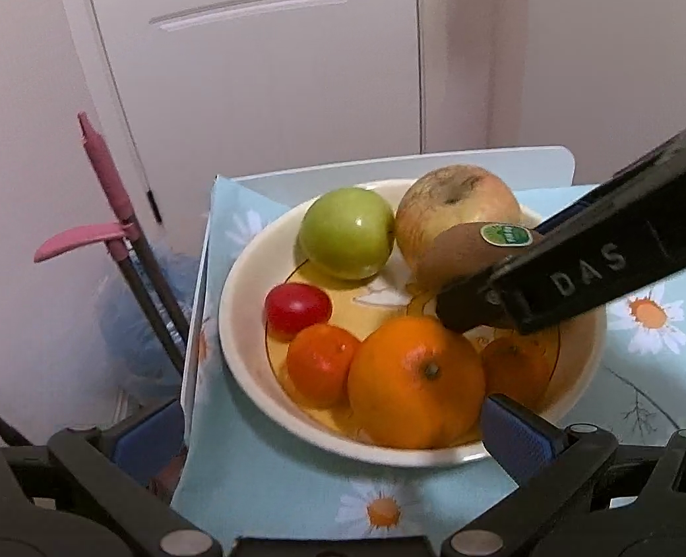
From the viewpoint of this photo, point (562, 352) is 23.3cm away.
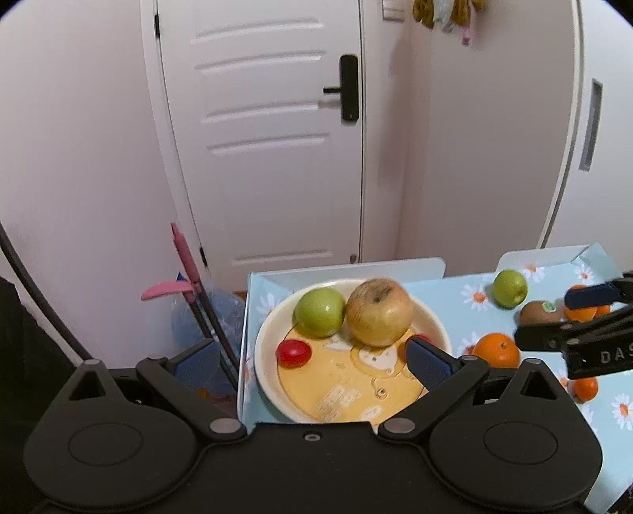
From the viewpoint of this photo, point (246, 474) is 4.6cm away.
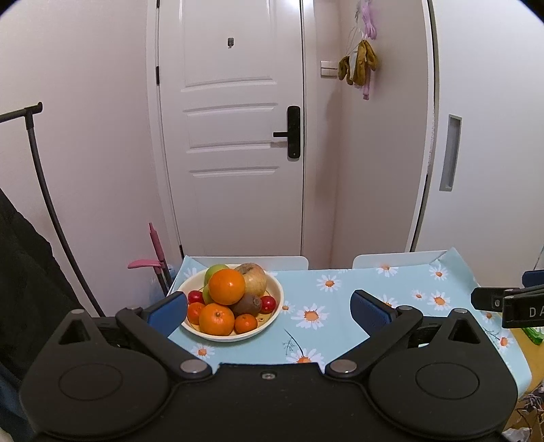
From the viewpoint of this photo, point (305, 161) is 130.0cm away.
